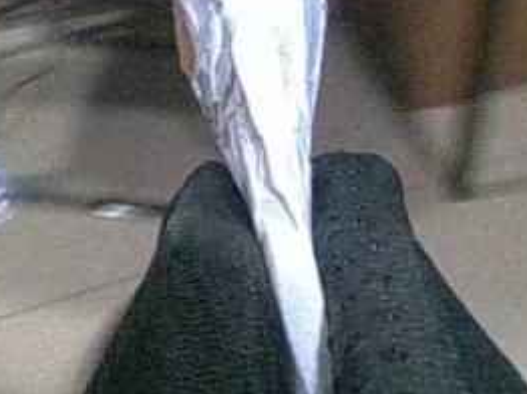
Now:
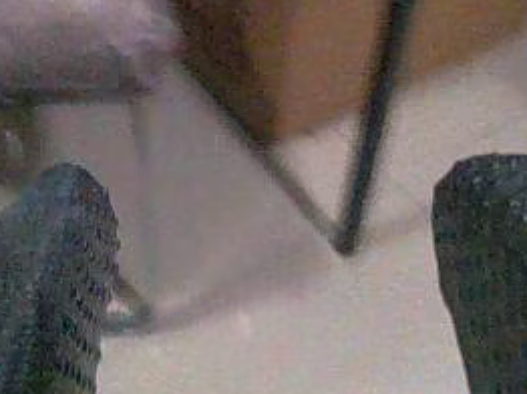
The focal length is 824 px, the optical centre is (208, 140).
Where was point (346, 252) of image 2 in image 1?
[457, 196]
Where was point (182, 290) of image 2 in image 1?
hidden
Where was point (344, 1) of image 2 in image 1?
out of view
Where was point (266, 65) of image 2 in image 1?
[409, 32]
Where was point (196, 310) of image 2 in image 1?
hidden
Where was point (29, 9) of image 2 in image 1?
out of view
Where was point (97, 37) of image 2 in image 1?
out of view
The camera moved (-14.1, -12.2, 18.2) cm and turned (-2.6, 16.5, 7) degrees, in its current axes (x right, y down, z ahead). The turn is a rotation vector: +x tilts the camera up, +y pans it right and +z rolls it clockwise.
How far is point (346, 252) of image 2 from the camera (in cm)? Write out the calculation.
In image 1: (457, 196)
Lens distortion: small
Without the rotation = (457, 196) rotated by (2.6, -16.5, -7) degrees = (215, 142)
Parallax in x = 215 − 346 = -131 px
Pixels from centre = 215 − 208 = 7 px
Depth = (focal length × move right − pixels from centre × move ahead) / parallax = (824 × (-14.1) − 7 × 18.2) / (-131) = (-11618.4 − 127.4) / (-131) = -11745.8 / (-131) = 89.7 cm
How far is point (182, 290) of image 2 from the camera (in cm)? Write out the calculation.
In image 1: hidden, so can't triangulate
Estimated depth ≈ 87.5 cm
